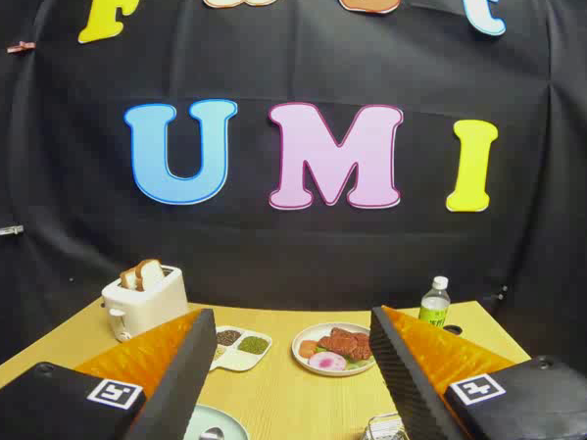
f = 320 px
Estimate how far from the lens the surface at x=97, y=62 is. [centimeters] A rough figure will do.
77 centimeters.
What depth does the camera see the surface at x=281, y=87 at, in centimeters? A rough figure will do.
79 centimeters.
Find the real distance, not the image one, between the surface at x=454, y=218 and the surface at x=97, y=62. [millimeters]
1250 millimeters.
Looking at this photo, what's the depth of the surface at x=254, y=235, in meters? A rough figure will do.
0.90 meters.
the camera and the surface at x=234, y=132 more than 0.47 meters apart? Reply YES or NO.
YES.
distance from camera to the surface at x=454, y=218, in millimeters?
874 millimeters.
